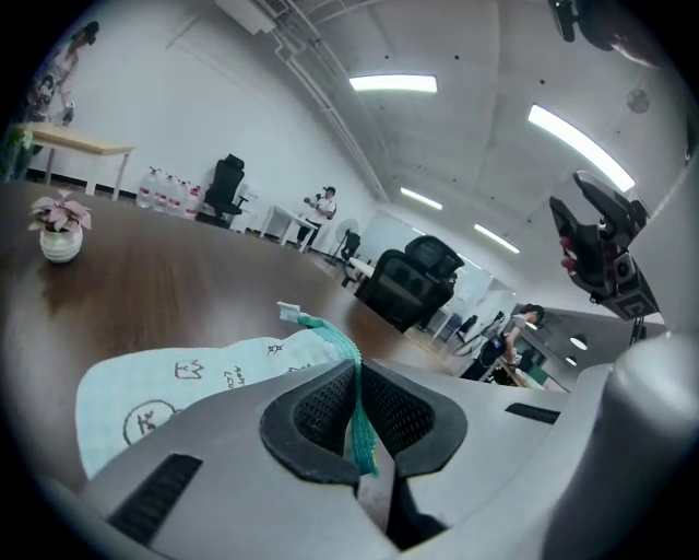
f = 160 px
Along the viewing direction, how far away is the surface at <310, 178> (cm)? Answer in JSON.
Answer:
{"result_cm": 331.0}
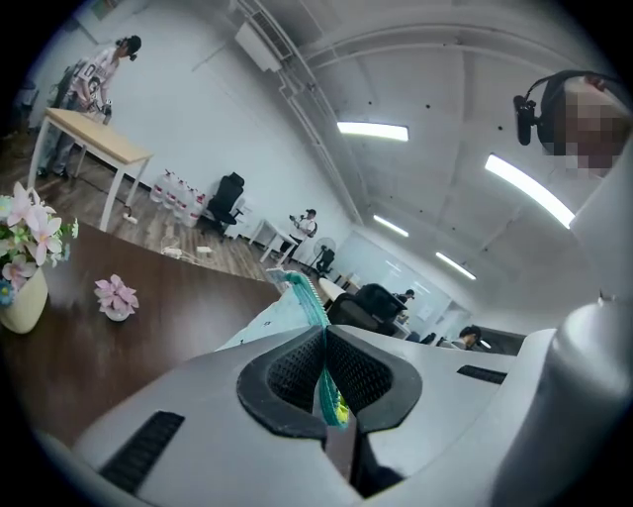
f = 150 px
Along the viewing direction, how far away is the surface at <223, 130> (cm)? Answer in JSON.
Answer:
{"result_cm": 190.0}
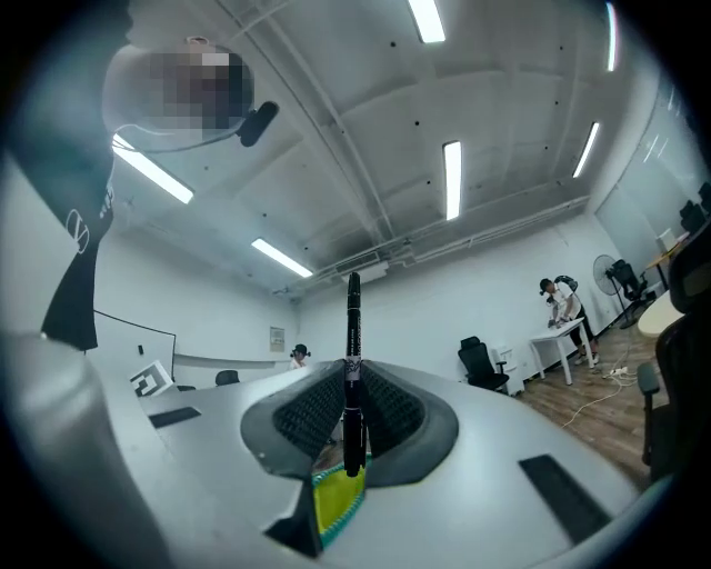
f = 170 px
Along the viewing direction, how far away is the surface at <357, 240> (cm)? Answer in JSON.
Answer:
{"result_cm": 346.8}
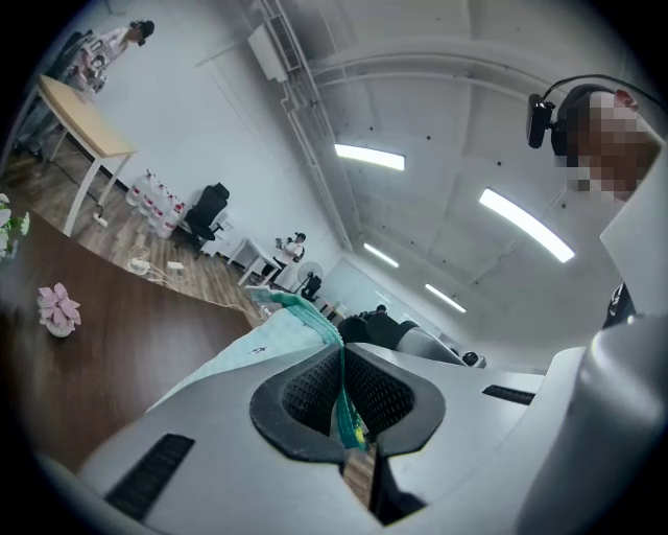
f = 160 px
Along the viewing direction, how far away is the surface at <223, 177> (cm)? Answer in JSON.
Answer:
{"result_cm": 221.0}
